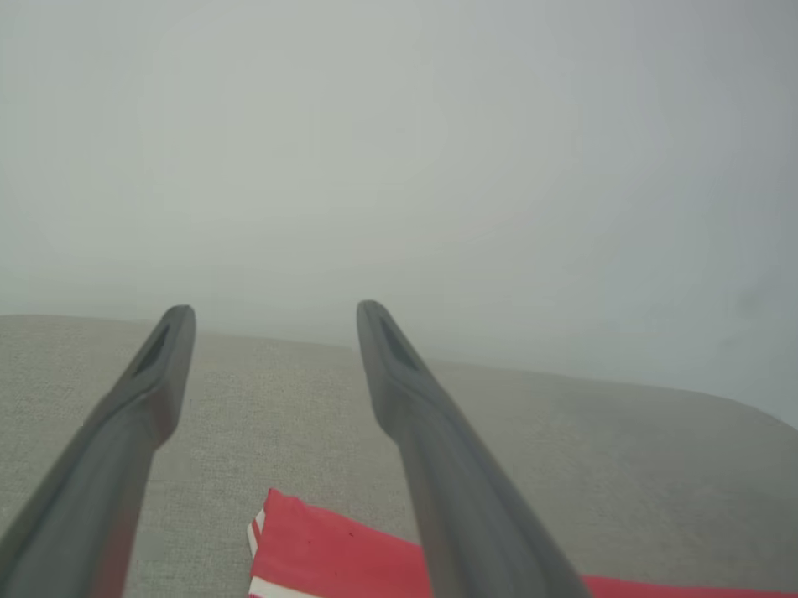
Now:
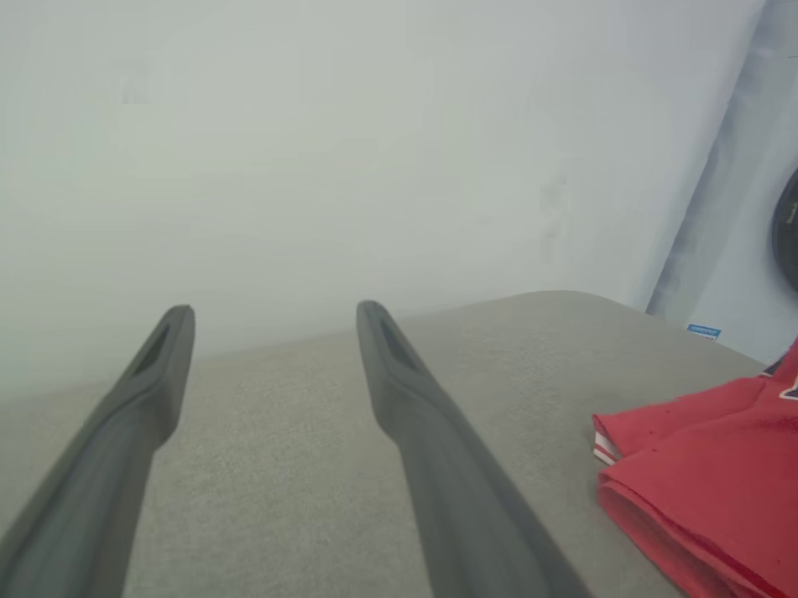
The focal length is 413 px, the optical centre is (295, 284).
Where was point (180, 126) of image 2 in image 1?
[411, 162]
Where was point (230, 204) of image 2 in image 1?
[429, 232]
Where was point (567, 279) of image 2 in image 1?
[744, 394]
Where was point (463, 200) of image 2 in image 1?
[648, 281]
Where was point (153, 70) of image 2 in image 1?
[405, 117]
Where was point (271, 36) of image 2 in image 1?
[507, 103]
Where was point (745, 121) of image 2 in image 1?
out of view
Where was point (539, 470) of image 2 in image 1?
[674, 523]
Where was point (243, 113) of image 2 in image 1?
[464, 161]
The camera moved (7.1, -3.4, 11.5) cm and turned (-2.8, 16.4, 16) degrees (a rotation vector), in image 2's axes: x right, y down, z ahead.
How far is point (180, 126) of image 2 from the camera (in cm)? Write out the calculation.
In image 1: (411, 162)
Lens distortion: small
Corrected for the turn = (411, 162) rotated by (2.8, -16.4, -16) degrees = (252, 133)
Disparity in x = 252 − 180 = 72 px
Pixels from centre = 252 − 295 = -43 px
Depth = (focal length × move right − pixels from centre × move ahead) ÷ disparity = (413 × 7.1 − (-43) × 11.5) ÷ 72 = (2932.3 − (-494.5)) ÷ 72 = 3426.8 ÷ 72 = 47.6 cm
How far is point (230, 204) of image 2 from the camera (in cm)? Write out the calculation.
In image 1: (429, 232)
Lens distortion: small
Corrected for the turn = (429, 232) rotated by (2.8, -16.4, -16) degrees = (287, 196)
Disparity in x = 287 − 230 = 57 px
Pixels from centre = 287 − 295 = -8 px
Depth = (focal length × move right − pixels from centre × move ahead) ÷ disparity = (413 × 7.1 − (-8) × 11.5) ÷ 57 = (2932.3 − (-92)) ÷ 57 = 3024.3 ÷ 57 = 53.1 cm
